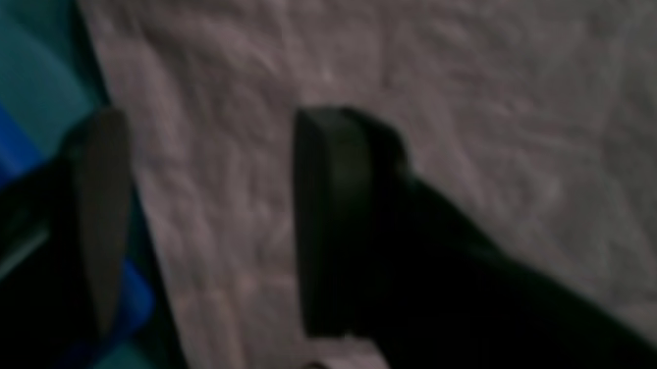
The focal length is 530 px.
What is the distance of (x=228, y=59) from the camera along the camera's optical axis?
176mm

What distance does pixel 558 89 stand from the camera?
0.629 ft

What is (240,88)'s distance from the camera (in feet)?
0.577

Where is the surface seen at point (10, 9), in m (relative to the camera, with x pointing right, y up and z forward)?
(-0.109, 0.060, 0.167)

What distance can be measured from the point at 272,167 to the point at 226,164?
15mm

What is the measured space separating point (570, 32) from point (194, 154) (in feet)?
0.426

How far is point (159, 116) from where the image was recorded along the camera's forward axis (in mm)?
171

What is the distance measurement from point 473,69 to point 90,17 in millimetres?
129

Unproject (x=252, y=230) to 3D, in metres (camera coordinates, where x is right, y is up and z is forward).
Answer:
(-0.025, -0.015, 0.173)

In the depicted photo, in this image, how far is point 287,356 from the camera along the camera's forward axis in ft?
0.565

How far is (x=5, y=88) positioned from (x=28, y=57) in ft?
0.044

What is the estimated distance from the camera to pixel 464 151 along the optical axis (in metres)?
0.186

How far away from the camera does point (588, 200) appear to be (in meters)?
0.190

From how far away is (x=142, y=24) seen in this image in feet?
0.564

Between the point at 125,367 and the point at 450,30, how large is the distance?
15.5cm

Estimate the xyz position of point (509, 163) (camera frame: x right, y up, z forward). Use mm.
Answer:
(57, 7, 187)

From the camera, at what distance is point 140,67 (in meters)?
0.171

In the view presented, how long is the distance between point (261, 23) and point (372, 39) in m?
0.037
